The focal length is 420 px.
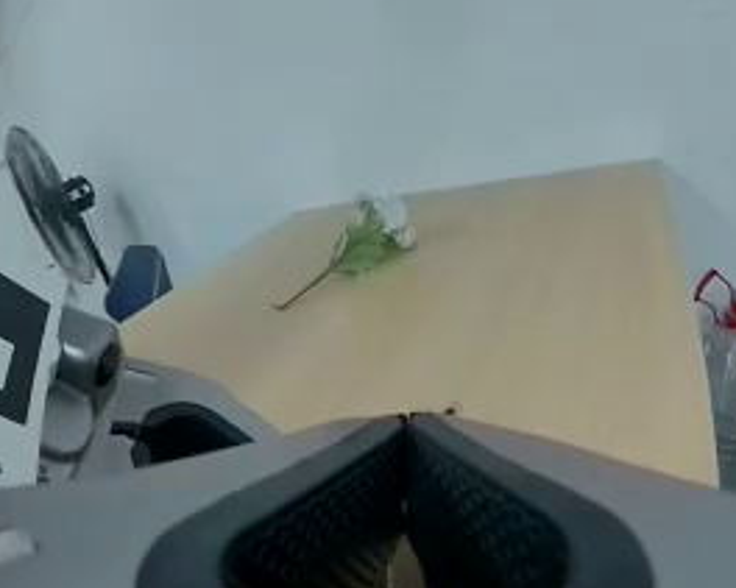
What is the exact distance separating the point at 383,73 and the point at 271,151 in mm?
466

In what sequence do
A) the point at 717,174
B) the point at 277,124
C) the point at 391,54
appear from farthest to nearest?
the point at 277,124, the point at 391,54, the point at 717,174

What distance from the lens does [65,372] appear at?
0.13 meters

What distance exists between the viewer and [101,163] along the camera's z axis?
185.5 cm

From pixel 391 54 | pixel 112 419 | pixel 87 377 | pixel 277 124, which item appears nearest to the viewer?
pixel 87 377

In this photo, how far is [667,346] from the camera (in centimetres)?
33.2

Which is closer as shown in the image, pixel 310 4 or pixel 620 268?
pixel 620 268

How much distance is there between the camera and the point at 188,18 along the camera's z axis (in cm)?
112.1

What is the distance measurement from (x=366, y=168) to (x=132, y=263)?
854 millimetres

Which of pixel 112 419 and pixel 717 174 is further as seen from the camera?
pixel 717 174

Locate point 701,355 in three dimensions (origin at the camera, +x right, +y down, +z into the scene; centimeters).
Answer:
(28.5, 6.4, 30.7)

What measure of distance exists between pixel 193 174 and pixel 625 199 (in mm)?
1423

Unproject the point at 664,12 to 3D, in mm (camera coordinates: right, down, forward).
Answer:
(544, -497, 549)

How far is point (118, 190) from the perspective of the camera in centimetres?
187.6

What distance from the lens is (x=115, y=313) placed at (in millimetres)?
1406

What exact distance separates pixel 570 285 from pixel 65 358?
487 mm

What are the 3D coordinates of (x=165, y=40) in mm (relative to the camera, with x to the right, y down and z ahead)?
(-718, -840, 1220)

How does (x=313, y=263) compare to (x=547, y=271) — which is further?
(x=313, y=263)

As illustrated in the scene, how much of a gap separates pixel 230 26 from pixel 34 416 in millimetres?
1292

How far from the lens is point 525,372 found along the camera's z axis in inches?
15.19

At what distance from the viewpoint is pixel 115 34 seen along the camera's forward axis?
1349 mm

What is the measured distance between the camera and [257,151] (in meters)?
1.25

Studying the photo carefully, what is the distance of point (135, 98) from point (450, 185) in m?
1.33
